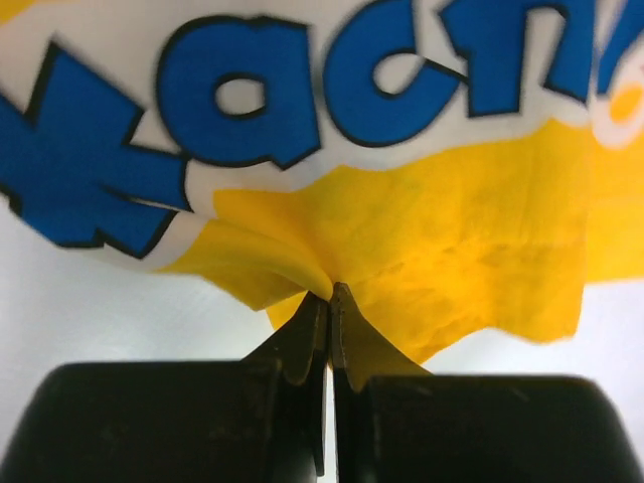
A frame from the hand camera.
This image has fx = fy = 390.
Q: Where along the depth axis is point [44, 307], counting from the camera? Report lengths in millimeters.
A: 129 millimeters.
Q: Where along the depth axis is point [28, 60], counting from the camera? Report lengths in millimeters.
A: 96 millimeters.
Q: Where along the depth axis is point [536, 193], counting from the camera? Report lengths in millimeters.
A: 156 millimeters.
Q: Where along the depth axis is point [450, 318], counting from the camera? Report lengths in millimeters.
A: 182 millimeters.
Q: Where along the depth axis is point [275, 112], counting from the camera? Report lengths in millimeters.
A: 118 millimeters.
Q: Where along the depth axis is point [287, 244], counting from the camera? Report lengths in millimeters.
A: 139 millimeters.
